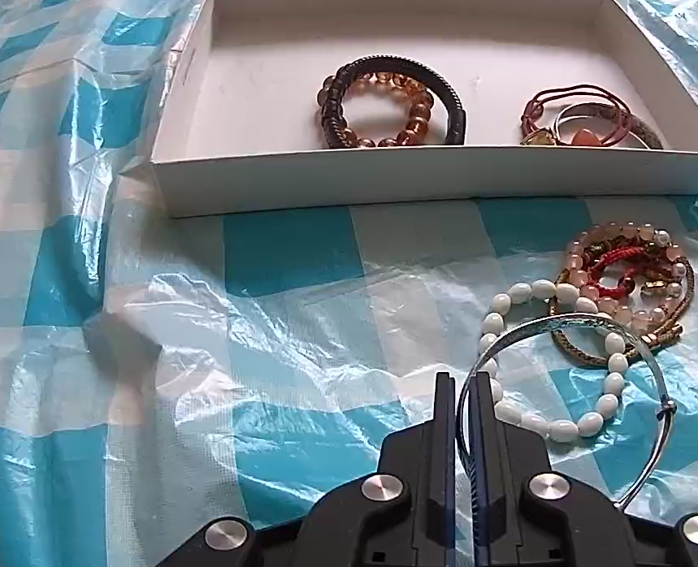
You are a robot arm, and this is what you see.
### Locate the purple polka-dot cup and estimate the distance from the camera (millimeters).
I'd need a view that shows the purple polka-dot cup, and this one doesn't.

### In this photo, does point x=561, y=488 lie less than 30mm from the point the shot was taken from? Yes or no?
no

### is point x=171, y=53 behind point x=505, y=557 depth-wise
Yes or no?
yes

